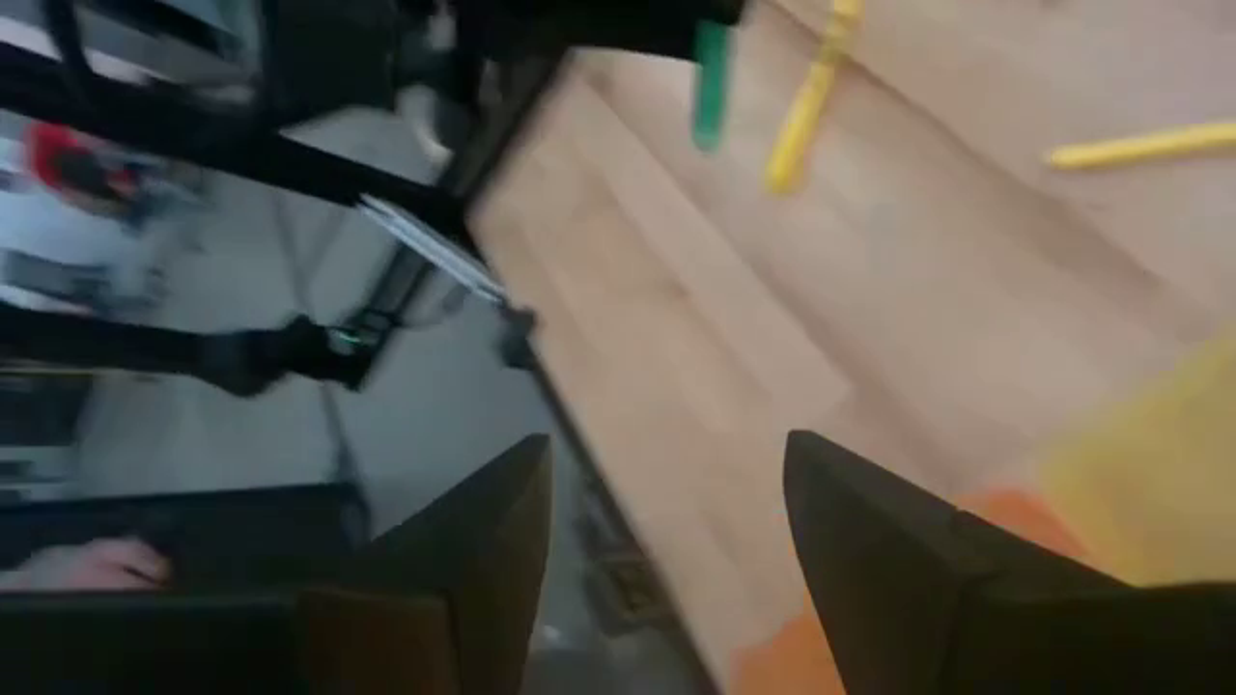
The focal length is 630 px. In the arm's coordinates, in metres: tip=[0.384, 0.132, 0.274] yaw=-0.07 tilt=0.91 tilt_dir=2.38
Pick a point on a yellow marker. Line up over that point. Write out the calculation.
Yellow marker: at (783, 172)
Going straight down, the gripper lands at: (1033, 458)
Error right in the image ≈ -0.123 m
Error up in the image ≈ 0.187 m
Image right, in the arm's axes = (cos(yaw), sin(yaw)) = (cos(-0.07), sin(-0.07)) = (0.998, -0.070)
Image up, in the arm's axes = (-sin(yaw), cos(yaw)) = (0.070, 0.998)
Move = error right × image right + error up × image up = -0.123 × (0.998, -0.070) + 0.187 × (0.070, 0.998) = (-0.110, 0.195) m
Goal = tip + move = (0.384, 0.132) + (-0.110, 0.195) = (0.274, 0.327) m
Length of the move = √((-0.110)² + 0.195²) = 0.224 m
Lined up to begin with (within 0.02 m)? 0.224 ≥ 0.02, so no
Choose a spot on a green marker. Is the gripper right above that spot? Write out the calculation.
Green marker: at (709, 31)
Going straight down, the gripper lands at: (1033, 458)
Error right in the image ≈ -0.037 m
Error up in the image ≈ 0.139 m
Image right, in the arm's axes = (cos(yaw), sin(yaw)) = (cos(-0.07), sin(-0.07)) = (0.998, -0.070)
Image up, in the arm's axes = (-sin(yaw), cos(yaw)) = (0.070, 0.998)
Move = error right × image right + error up × image up = -0.037 × (0.998, -0.070) + 0.139 × (0.070, 0.998) = (-0.027, 0.141) m
Goal = tip + move = (0.384, 0.132) + (-0.027, 0.141) = (0.357, 0.273) m
Length of the move = √((-0.027)² + 0.141²) = 0.144 m
Lined up (within 0.02 m)? 0.144 ≥ 0.02, so no
